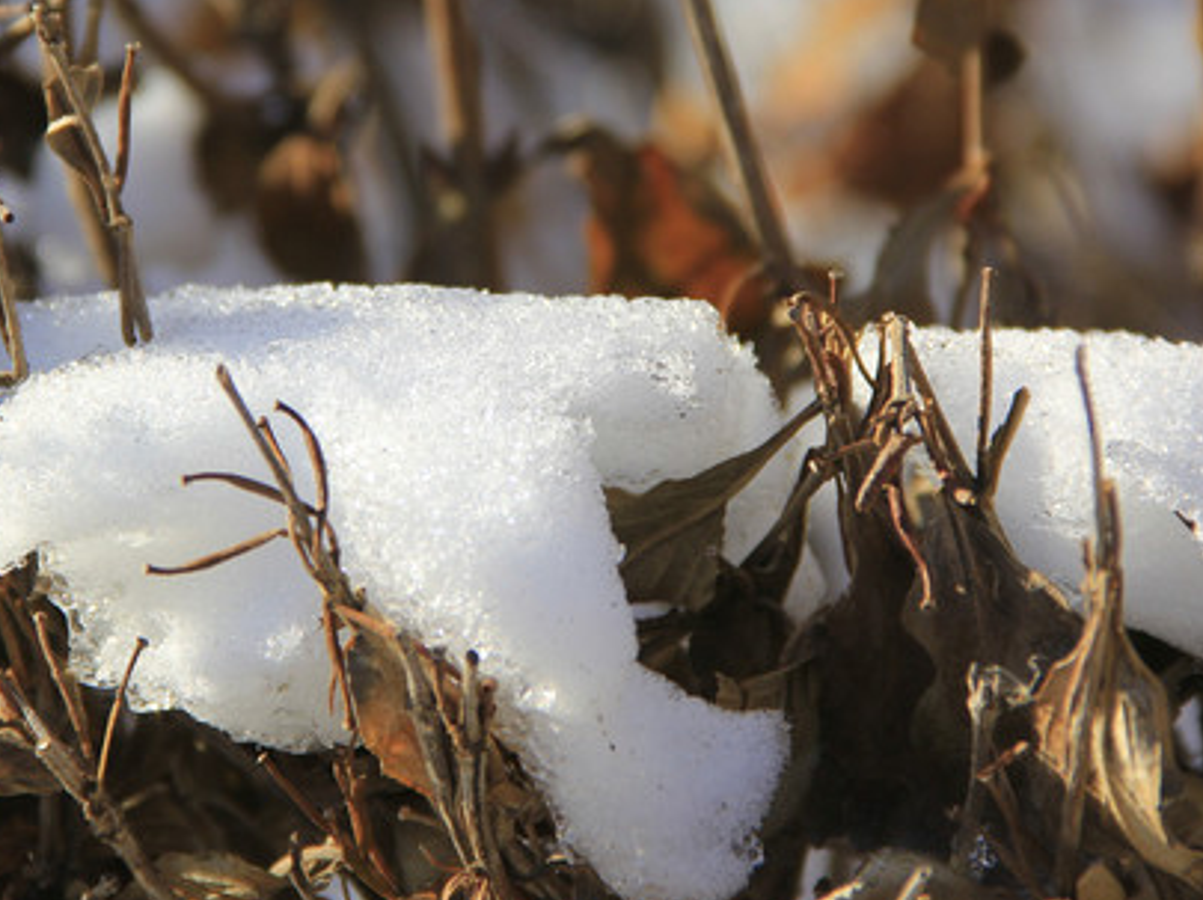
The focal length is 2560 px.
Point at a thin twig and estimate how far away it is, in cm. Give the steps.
Pixel: (102, 179)
Edges: (43, 10), (147, 340)
Span in the image = sqrt((147 - 43)^2 + (340 - 10)^2) = 346 px
True span ≈ 4.6 cm
Distance = focal length * true span / span in the image = 2560 * 4.6 / 346 = 34.0 cm
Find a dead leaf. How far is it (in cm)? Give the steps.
Pixel: (1115, 735)
Edges: (1100, 494), (1148, 862)
Span in the image = sqrt((1148 - 1100)^2 + (862 - 494)^2) = 371 px
True span ≈ 4.3 cm
Distance = focal length * true span / span in the image = 2560 * 4.3 / 371 = 29.7 cm
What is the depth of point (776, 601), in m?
0.344
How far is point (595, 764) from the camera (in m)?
0.312
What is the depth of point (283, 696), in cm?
32.0
